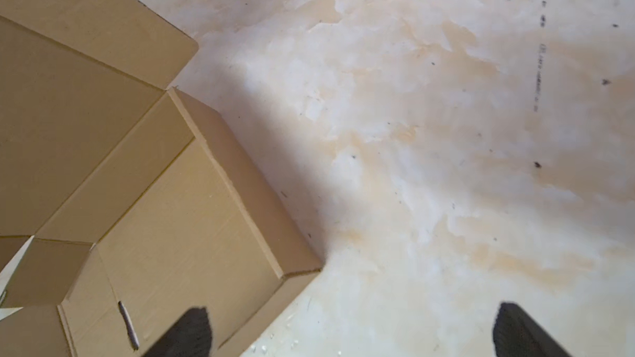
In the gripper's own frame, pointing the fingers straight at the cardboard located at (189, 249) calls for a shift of 11.9 cm left and 11.1 cm down.
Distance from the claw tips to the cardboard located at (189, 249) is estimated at 21.6 cm.
